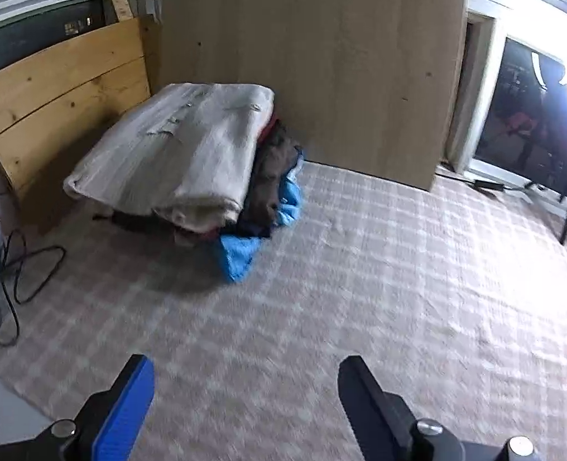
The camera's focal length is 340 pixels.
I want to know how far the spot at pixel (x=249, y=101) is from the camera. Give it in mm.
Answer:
442 millimeters
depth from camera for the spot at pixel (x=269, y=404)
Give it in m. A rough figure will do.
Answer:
0.29 meters
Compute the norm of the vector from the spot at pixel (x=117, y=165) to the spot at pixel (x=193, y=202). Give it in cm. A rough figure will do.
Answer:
13 centimeters
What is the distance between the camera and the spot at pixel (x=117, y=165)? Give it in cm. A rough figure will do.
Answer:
37 centimeters
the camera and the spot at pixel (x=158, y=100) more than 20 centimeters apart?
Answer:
yep
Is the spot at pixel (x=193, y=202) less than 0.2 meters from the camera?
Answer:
nope
